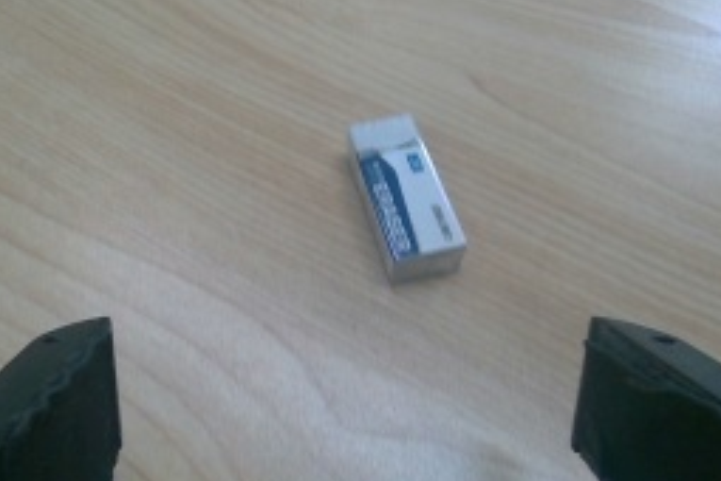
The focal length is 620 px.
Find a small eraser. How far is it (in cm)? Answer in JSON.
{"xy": [408, 207], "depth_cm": 14.7}
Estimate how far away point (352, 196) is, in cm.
16.3
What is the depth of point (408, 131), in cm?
15.8
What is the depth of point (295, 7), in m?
0.201
